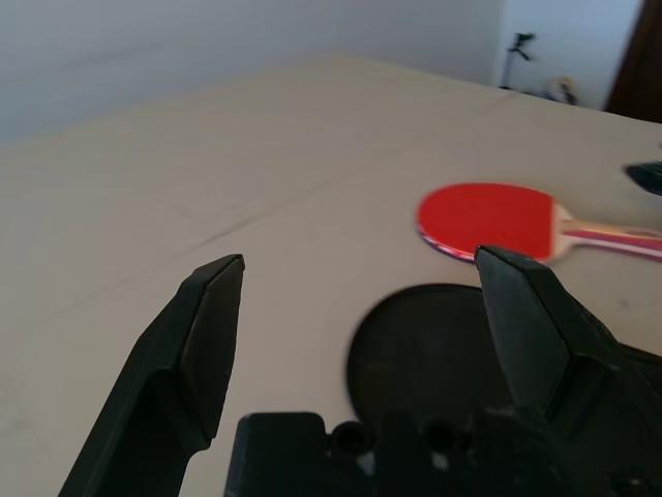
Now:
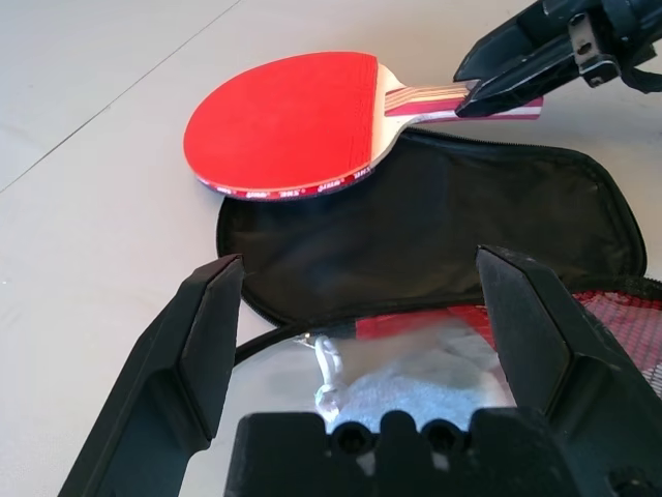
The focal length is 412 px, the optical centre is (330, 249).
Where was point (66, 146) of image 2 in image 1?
[222, 240]
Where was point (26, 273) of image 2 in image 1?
hidden
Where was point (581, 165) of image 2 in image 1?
out of view
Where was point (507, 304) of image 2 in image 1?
on the gripper
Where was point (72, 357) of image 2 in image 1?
hidden
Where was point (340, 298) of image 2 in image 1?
hidden
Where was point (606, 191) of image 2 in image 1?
out of view
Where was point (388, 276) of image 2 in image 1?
hidden
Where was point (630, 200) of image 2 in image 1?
out of view
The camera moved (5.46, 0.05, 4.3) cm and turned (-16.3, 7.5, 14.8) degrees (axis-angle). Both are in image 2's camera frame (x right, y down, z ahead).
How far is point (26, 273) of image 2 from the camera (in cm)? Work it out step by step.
In image 1: hidden, so can't triangulate
Estimated depth: about 30.5 cm
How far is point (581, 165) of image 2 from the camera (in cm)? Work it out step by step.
In image 1: out of view, so can't triangulate
Estimated depth: about 28.7 cm
